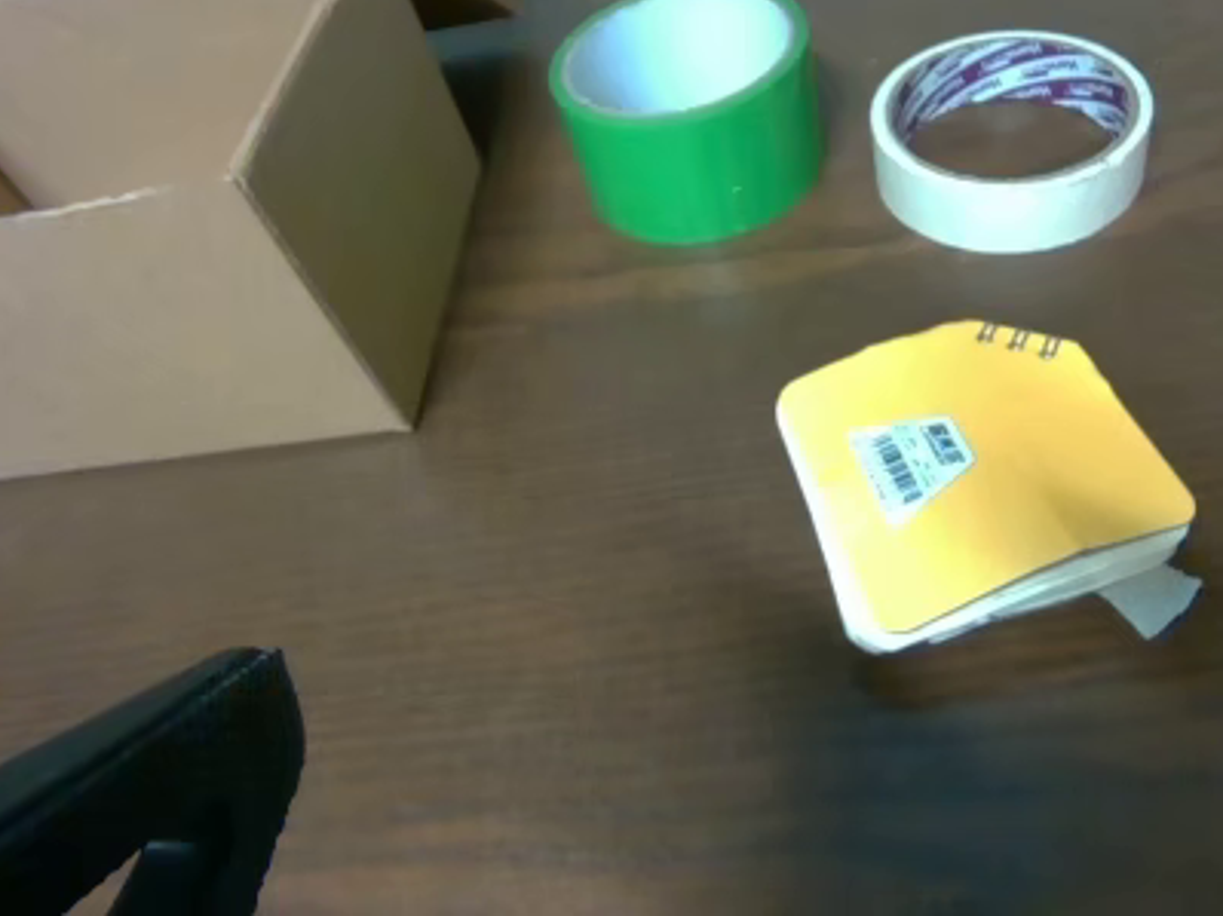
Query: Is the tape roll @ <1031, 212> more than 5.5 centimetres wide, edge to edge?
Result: yep
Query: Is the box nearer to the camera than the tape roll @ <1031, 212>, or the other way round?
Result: the tape roll
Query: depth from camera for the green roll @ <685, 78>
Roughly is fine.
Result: 37 centimetres
